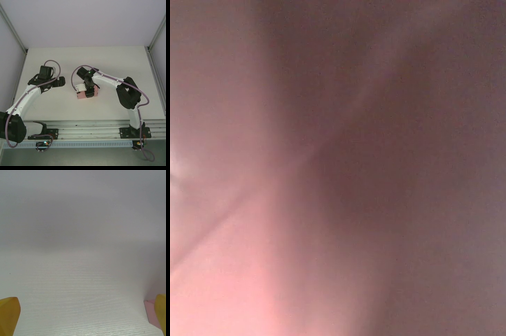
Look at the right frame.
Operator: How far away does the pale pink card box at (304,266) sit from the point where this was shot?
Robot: 0.131m.
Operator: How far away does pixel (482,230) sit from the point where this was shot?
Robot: 0.135m.
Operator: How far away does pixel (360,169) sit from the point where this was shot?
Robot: 0.119m.
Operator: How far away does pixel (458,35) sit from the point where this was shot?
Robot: 0.107m.
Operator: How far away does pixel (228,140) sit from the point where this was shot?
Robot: 0.109m.
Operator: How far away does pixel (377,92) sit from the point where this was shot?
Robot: 0.111m.
